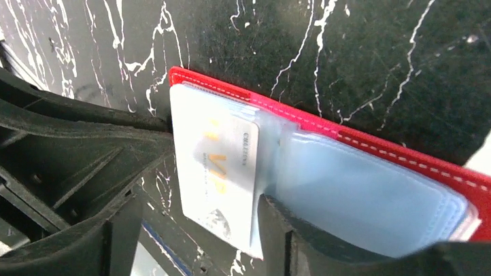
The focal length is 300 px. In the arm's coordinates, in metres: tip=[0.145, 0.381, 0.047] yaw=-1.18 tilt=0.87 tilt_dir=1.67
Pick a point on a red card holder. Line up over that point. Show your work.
Red card holder: at (475, 185)
Where the gripper would land: (222, 186)
Gap right in the picture ≈ 0.089 m
Gap up in the picture ≈ 0.051 m
Picture right, in the arm's axes = (cos(yaw), sin(yaw)) = (cos(-1.18), sin(-1.18)) = (0.381, -0.925)
Picture up, in the arm's axes = (-sin(yaw), cos(yaw)) = (0.925, 0.381)
Move = gap right × picture right + gap up × picture up = 0.089 × (0.381, -0.925) + 0.051 × (0.925, 0.381) = (0.081, -0.063) m
Goal = tip + move = (0.145, 0.381) + (0.081, -0.063) = (0.226, 0.318) m
Distance to move = √(0.081² + (-0.063)²) = 0.103 m
Lined up before the move (within 0.02 m)? 0.103 ≥ 0.02, so no
